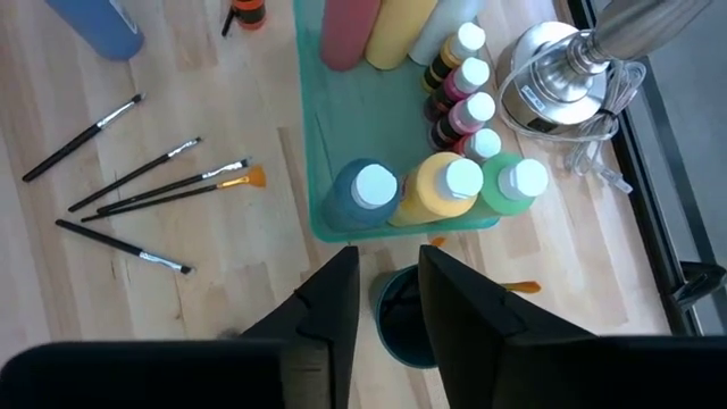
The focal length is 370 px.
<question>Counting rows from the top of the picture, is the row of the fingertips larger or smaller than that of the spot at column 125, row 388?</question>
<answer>smaller</answer>
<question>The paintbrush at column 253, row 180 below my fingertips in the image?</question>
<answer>no</answer>
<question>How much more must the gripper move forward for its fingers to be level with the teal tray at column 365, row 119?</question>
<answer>roughly 0.325 m</answer>
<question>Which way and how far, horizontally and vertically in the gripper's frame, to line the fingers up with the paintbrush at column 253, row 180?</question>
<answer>left 0.124 m; down 0.059 m</answer>
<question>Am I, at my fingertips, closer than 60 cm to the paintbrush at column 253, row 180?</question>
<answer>yes</answer>
